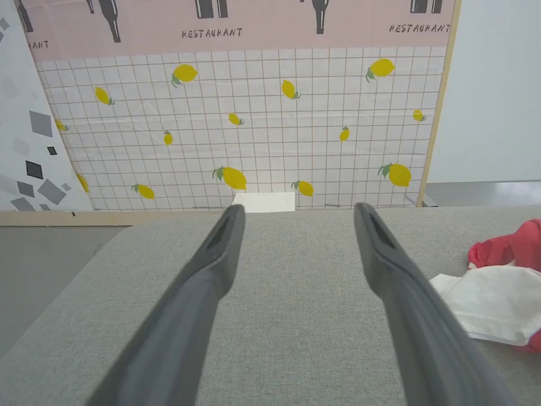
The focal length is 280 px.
Give the depth of point <333, 270> relative to the camera.

Roughly 0.343 m from the viewpoint.

Give the depth of point <75, 360> relative to the camera.

Roughly 0.282 m from the viewpoint.

Give the depth of point <285, 65> relative to the camera.

Roughly 0.798 m from the viewpoint.

Give the depth of point <244, 297> relative to the camera.

Roughly 0.322 m from the viewpoint.

Give the depth of point <232, 60> relative to the camera.

Roughly 0.802 m from the viewpoint.

Give the depth of point <531, 339> relative to the camera.

Roughly 0.212 m from the viewpoint.

Let me know the depth of point <469, 132>.

1.027 m from the camera.

